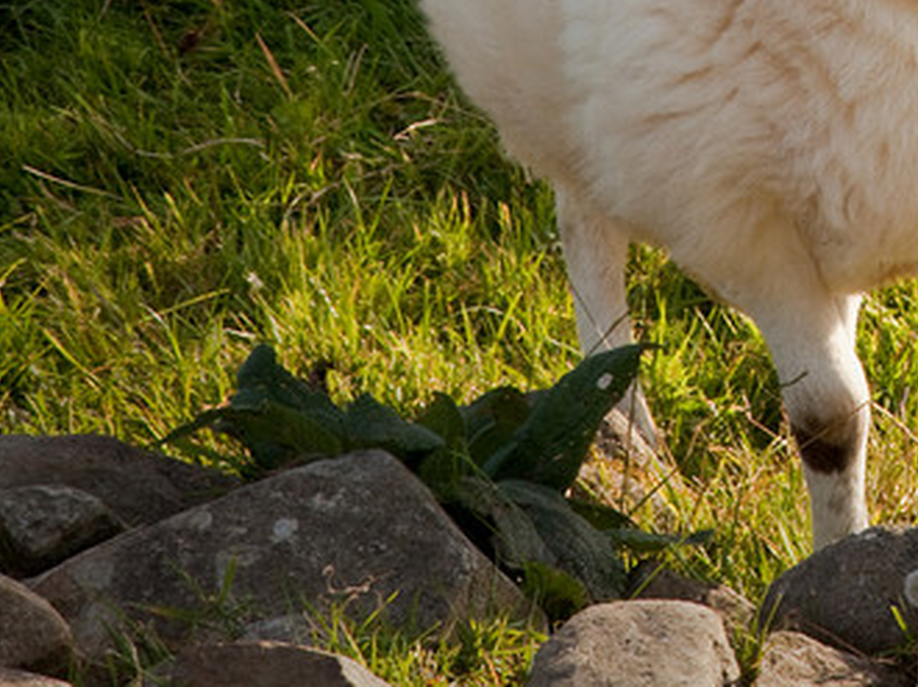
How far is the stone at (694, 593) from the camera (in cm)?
548.0
